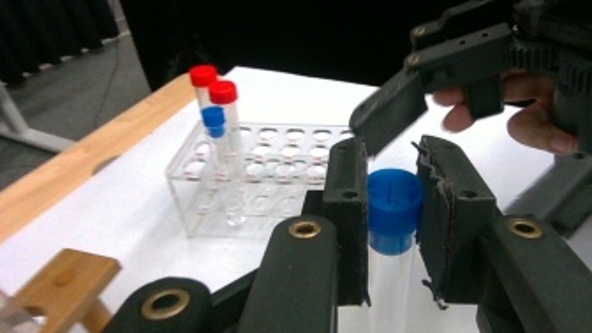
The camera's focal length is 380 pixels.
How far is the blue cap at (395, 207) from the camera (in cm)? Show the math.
Physical size ~ 2.1 cm
Edges: (395, 170), (395, 254)
Size in the image = 254 - 170 = 84 px
Distance = focal length * physical size / size in the image = 380 * 2.1 / 84 = 9.5 cm
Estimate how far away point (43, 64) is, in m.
1.971
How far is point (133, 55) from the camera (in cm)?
216.7
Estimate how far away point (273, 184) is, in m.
0.293
